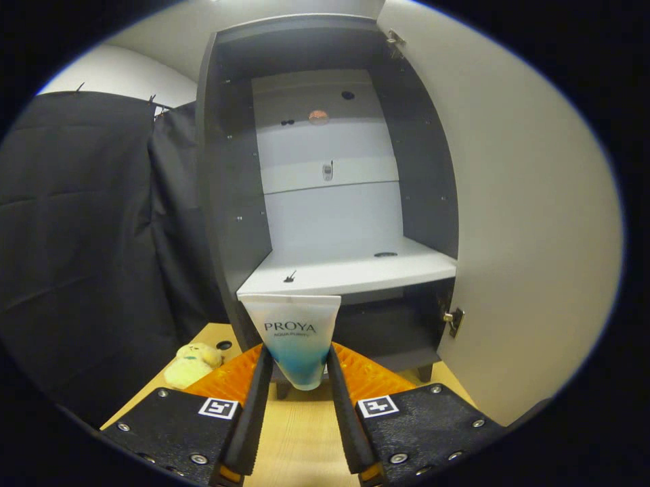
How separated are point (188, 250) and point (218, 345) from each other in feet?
1.502

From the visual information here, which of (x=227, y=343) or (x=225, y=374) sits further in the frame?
(x=227, y=343)

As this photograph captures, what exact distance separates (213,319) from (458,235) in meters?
0.943

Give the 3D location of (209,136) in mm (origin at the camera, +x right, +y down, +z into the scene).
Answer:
(-152, -171, 240)

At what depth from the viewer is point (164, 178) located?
74.4 centimetres

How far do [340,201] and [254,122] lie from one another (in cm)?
33.9

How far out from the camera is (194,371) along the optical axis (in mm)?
321

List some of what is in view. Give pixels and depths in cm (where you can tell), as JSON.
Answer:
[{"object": "counter", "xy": [296, 439]}, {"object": "tube", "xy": [292, 339], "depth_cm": 10.8}, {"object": "shelf", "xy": [351, 274], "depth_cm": 31.8}]

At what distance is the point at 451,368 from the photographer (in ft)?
0.852

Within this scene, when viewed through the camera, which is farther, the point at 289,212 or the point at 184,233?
the point at 184,233

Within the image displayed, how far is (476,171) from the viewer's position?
8.33 inches

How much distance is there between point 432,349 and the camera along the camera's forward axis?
32.8cm

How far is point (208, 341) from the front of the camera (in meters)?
0.570

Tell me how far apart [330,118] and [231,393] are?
2.072 feet

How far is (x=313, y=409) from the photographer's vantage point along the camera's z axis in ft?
1.004

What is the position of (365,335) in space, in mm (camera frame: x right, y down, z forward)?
(88, 214, 415)

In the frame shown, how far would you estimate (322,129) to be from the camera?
0.506m

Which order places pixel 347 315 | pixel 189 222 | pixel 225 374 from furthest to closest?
1. pixel 189 222
2. pixel 347 315
3. pixel 225 374
